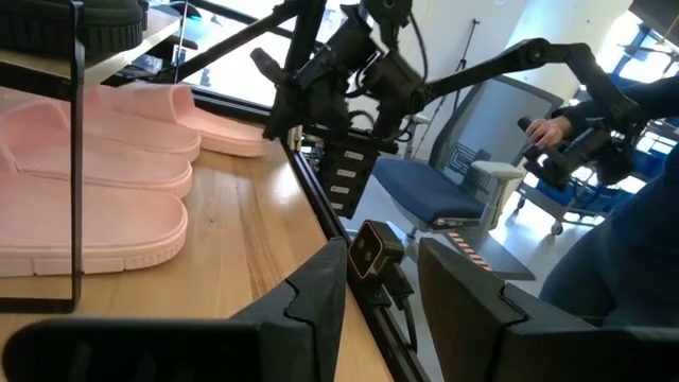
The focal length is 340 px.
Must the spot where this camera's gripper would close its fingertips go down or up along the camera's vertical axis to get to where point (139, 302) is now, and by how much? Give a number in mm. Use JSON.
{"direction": "down", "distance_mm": 56}

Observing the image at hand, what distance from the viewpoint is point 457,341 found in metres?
0.076

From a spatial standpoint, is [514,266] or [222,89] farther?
[514,266]

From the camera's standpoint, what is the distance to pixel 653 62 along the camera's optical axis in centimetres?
273.2

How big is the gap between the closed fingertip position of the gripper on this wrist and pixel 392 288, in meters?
0.205

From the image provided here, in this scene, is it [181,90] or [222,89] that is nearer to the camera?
[181,90]

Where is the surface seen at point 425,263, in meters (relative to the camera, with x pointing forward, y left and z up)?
(0.093, -0.023, -0.019)

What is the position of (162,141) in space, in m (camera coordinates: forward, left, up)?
(0.395, 0.208, 0.061)

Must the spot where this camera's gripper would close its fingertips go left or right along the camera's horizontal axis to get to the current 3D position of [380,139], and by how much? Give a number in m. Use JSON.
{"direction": "right", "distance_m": 0.073}

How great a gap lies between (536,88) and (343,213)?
46.47 inches

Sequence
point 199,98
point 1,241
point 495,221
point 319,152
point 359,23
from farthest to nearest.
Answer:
point 495,221 → point 319,152 → point 199,98 → point 359,23 → point 1,241

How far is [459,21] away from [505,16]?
42.8 cm

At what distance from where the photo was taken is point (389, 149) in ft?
2.566

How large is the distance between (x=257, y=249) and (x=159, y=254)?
92mm

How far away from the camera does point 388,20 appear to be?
1.463 ft

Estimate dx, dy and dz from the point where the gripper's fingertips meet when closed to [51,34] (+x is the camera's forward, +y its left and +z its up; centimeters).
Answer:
(4.2, 13.9, 9.0)

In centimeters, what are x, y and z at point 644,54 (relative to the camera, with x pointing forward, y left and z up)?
(275.9, -244.8, 113.4)

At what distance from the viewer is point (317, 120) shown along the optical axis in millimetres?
494

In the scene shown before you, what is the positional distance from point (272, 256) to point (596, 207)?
11.137ft

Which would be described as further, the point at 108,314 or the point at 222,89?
the point at 222,89

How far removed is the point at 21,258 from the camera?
0.712 feet

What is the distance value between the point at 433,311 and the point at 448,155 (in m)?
1.823

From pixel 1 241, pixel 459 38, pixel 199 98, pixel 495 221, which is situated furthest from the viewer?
pixel 459 38

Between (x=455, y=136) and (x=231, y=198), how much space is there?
1587mm

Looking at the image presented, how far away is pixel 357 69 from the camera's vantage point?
1.602ft

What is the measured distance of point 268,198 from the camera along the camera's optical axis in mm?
431

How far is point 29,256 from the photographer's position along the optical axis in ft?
0.716
